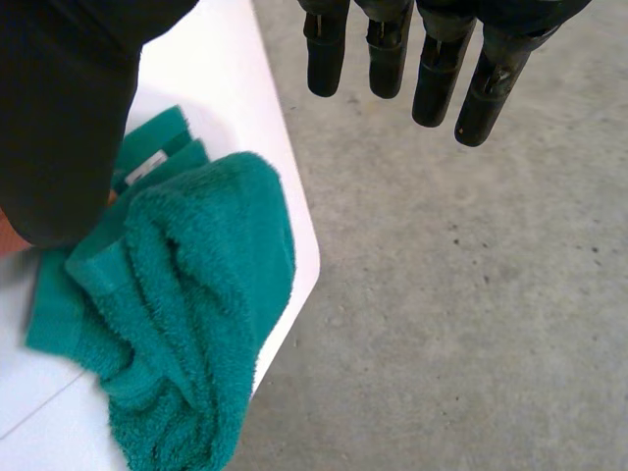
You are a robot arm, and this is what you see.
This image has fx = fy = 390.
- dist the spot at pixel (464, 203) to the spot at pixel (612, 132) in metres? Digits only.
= 0.191
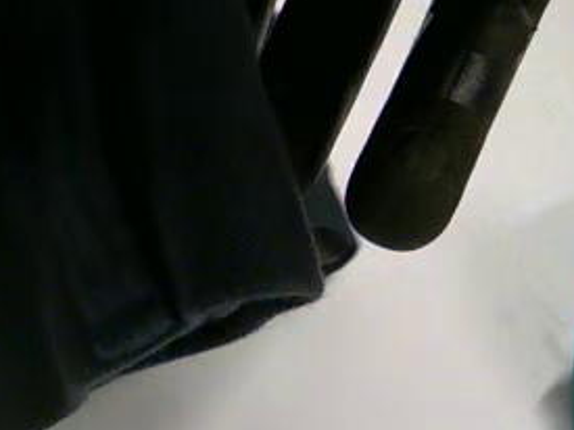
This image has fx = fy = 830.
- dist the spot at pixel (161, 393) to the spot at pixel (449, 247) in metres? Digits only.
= 0.168
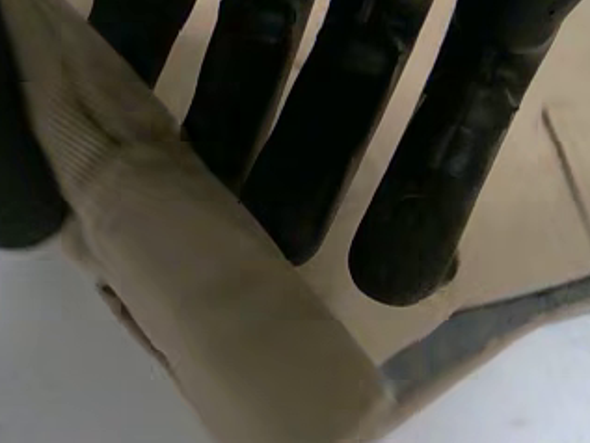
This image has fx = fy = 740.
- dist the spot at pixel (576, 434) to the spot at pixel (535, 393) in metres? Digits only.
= 0.019
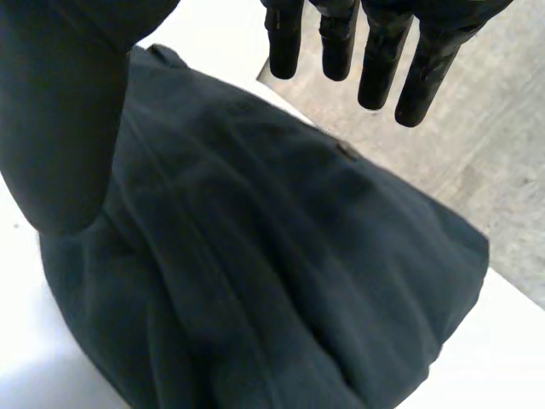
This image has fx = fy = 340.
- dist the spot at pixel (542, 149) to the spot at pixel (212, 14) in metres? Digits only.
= 0.703
